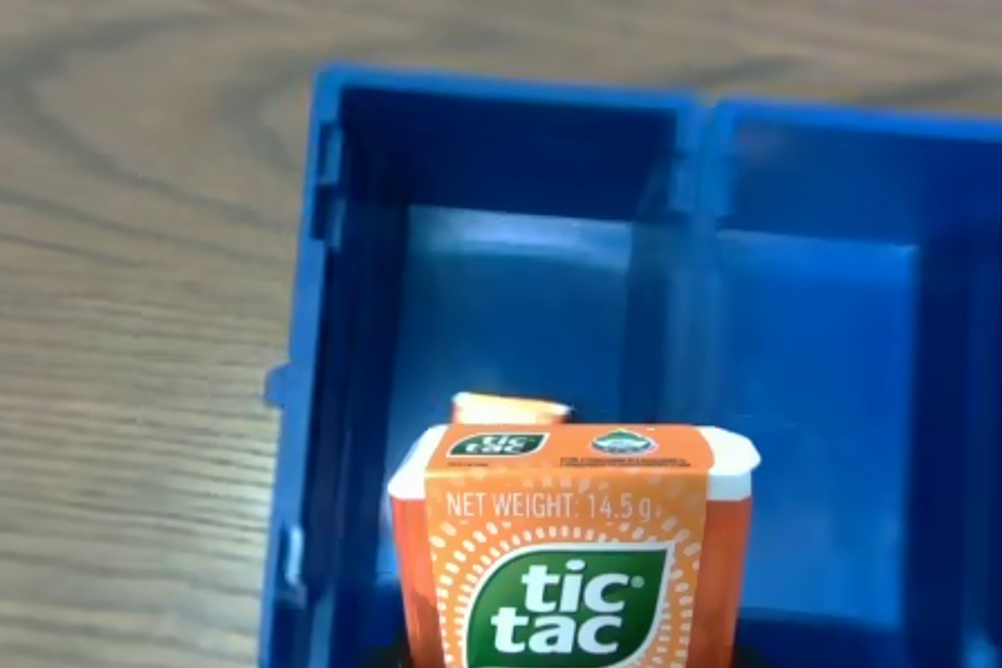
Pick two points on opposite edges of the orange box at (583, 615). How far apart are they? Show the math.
True size ≈ 3.4 cm
Endpoints: (406, 615), (736, 615)
Size in pixels = 736 − 406 = 330 px
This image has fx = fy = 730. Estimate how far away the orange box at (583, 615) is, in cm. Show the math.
Depth = focal length × true size / size in pixels = 730 × 3.4 / 330 = 7.5 cm
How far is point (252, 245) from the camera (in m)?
0.270
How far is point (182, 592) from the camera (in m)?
0.257
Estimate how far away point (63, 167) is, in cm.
27.0
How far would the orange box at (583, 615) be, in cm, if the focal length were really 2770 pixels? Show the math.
Depth = focal length × true size / size in pixels = 2770 × 3.4 / 330 = 28.5 cm
